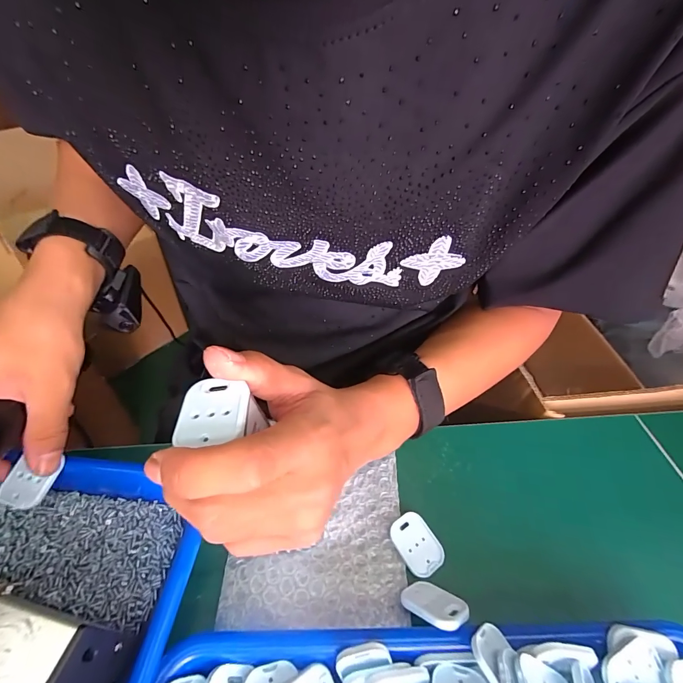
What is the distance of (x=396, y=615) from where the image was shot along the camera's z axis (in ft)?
0.77

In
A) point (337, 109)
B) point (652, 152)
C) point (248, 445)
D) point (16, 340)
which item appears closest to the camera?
point (248, 445)

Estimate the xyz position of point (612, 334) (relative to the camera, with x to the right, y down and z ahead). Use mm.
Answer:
(550, -14, 723)

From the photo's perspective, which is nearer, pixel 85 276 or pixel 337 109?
pixel 337 109

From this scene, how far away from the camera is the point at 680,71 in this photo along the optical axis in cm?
14.4

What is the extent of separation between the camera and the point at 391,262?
0.23 metres

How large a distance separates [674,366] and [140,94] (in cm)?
85.6

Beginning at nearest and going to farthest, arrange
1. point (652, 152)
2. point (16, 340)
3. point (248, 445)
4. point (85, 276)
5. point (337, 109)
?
1. point (248, 445)
2. point (337, 109)
3. point (652, 152)
4. point (16, 340)
5. point (85, 276)

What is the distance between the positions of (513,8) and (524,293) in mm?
186

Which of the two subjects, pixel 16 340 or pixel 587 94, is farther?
pixel 16 340

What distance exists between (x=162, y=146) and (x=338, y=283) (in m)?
0.13

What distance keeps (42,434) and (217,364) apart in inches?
6.85

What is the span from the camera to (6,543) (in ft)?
0.79

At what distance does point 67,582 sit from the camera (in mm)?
227

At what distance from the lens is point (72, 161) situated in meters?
0.32

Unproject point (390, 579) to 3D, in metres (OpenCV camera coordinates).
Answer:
(0.034, 0.165, 0.248)

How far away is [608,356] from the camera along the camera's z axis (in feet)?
2.12

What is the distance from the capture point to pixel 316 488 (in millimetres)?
170

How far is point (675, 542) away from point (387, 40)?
484 mm

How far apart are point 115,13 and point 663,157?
281 millimetres

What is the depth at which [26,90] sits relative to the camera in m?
0.20

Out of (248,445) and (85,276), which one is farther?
(85,276)

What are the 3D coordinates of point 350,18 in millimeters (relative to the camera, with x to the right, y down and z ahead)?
(3, -123, 136)
